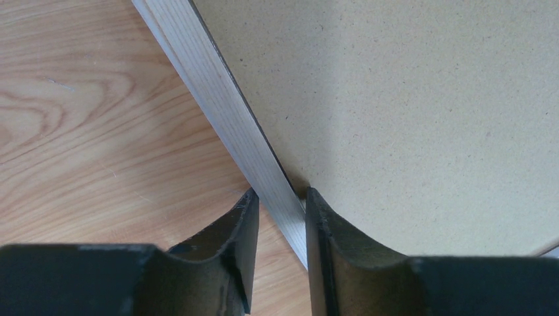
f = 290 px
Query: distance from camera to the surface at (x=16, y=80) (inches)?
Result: ~4.0 in.
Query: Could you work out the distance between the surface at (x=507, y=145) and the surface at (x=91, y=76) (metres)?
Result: ~0.231 m.
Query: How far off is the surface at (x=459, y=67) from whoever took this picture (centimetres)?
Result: ~14.5 cm.
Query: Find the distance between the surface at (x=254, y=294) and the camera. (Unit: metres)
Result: ~0.192 m.
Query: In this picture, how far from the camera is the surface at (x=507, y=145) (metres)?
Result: ~0.182 m.
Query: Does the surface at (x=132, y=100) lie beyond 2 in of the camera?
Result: Yes.
